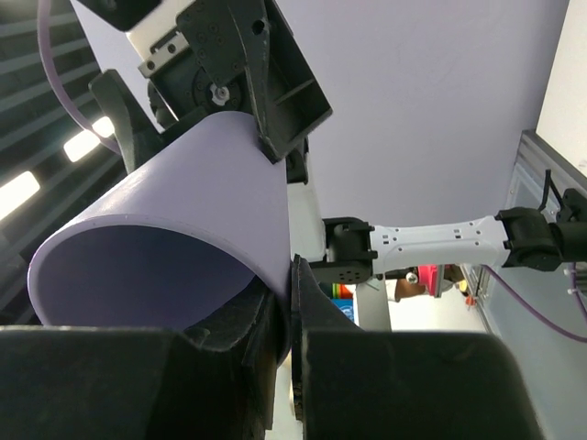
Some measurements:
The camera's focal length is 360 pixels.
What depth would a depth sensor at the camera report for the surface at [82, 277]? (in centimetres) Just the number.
12.8
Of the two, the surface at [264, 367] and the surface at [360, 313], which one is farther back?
surface at [360, 313]
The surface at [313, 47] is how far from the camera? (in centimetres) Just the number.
67.5
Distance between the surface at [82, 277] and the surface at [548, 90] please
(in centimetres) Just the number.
78.7
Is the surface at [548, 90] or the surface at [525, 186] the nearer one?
surface at [548, 90]
